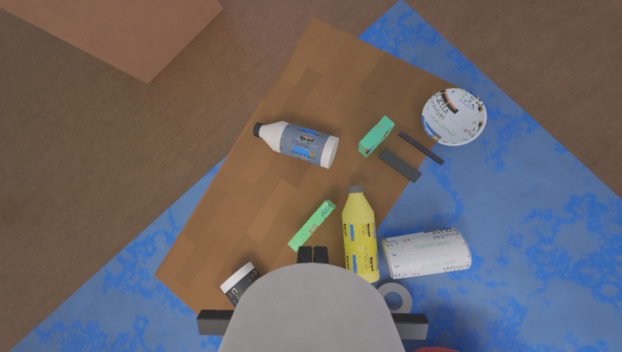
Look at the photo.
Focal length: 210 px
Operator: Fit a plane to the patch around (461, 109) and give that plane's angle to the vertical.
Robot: 56 degrees.
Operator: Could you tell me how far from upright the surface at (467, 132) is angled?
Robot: 49 degrees.
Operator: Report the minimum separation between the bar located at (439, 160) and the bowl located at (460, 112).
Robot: 2.1 cm.
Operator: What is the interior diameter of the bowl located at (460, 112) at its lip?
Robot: 9.5 cm.
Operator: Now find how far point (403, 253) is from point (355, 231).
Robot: 8.1 cm.
